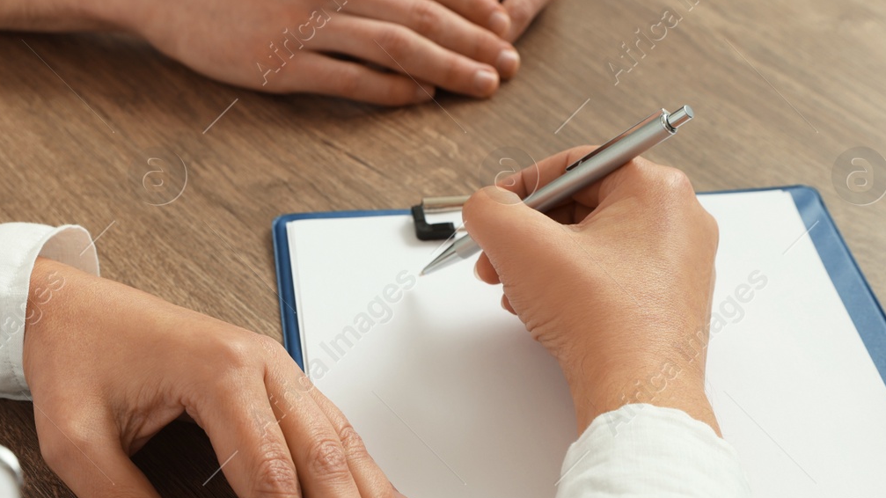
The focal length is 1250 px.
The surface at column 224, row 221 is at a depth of 54.8cm.
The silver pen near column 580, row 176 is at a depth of 52.4cm.
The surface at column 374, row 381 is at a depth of 49.3cm.
